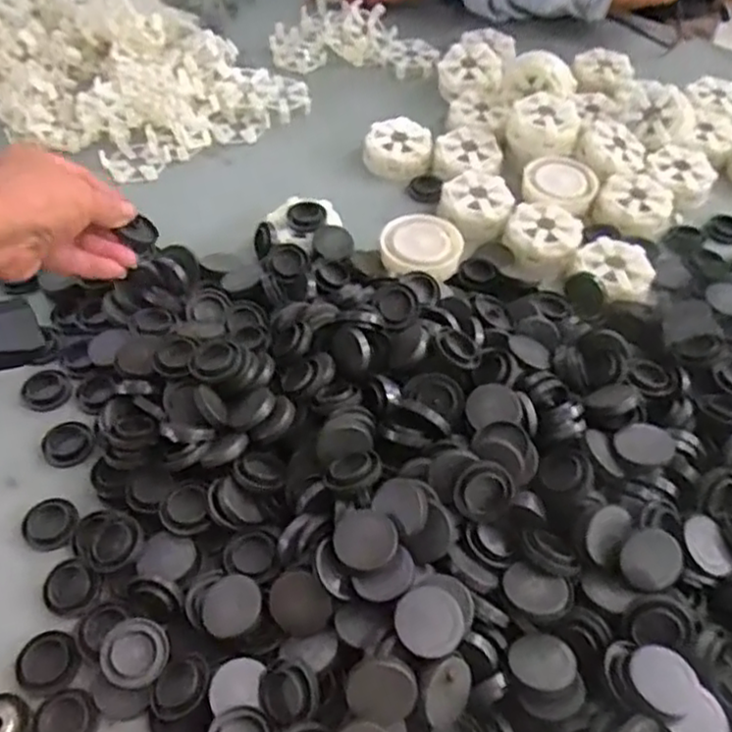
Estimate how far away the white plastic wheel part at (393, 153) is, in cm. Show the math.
Edge pixels: (362, 149), (432, 149)
Physical span: about 6.5 cm
Span in pixels = 432 - 362 = 70 px
Focal length: about 710 px
Depth = focal length * physical span / span in pixels = 710 * 6.5 / 70 = 65.9 cm
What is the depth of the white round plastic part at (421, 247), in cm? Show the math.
Edge pixels: (379, 247), (464, 247)
Physical span: about 6.7 cm
Span in pixels = 464 - 379 = 85 px
Depth = focal length * physical span / span in pixels = 710 * 6.7 / 85 = 56.0 cm
